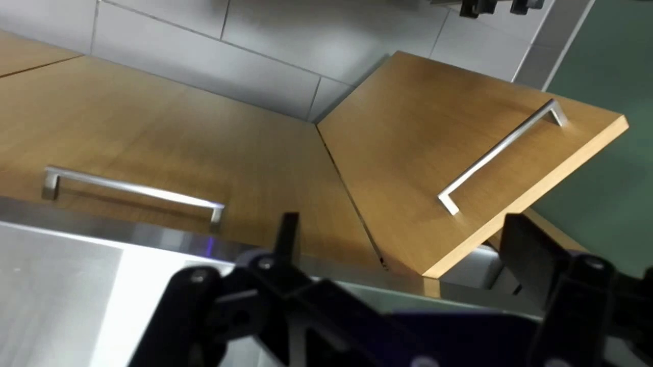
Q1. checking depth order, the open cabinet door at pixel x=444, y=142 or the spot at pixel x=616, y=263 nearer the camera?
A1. open cabinet door at pixel x=444, y=142

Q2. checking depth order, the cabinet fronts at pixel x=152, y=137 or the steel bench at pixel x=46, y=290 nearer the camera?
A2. steel bench

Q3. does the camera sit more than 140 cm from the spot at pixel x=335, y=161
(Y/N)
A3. N

